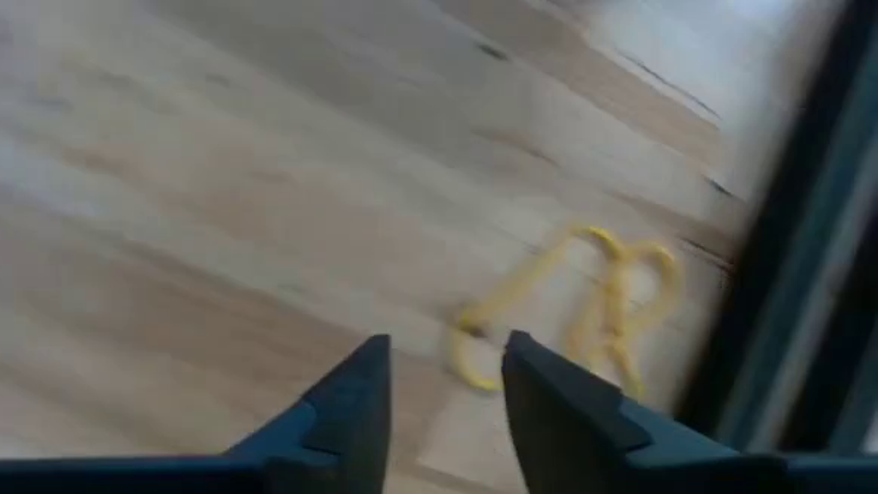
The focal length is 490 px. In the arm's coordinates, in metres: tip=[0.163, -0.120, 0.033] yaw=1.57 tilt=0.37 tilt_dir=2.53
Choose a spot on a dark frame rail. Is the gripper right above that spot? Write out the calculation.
Dark frame rail: pixel (803, 271)
Where the gripper would land: (407, 320)
Gap right in the image ≈ 0.144 m
Gap up in the image ≈ 0.015 m
Image right, in the arm's axes = (cos(yaw), sin(yaw)) = (cos(1.57), sin(1.57)) = (0.001, 1.000)
Image up, in the arm's axes = (-sin(yaw), cos(yaw)) = (-1.000, 0.001)
Move = gap right × image right + gap up × image up = 0.144 × (0.001, 1.000) + 0.015 × (-1.000, 0.001) = (-0.015, 0.144) m
Target = tip + move = (0.163, -0.120) + (-0.015, 0.144) = (0.148, 0.024) m
Length of the move = √((-0.015)² + 0.144²) = 0.145 m
Lined up (within 0.02 m)? 0.145 ≥ 0.02, so no
